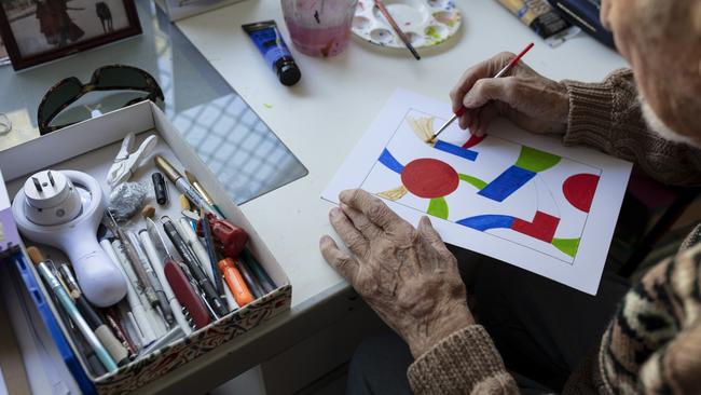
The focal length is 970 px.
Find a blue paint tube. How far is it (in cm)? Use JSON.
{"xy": [274, 51], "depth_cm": 121.1}
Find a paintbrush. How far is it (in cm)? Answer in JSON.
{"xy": [464, 109], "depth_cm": 116.1}
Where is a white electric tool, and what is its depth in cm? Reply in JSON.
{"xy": [70, 228], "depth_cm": 99.2}
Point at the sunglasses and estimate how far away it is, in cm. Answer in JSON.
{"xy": [95, 83], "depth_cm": 113.0}
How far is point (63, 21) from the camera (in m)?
1.172
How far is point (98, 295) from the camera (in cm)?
95.0
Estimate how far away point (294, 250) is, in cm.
103.6
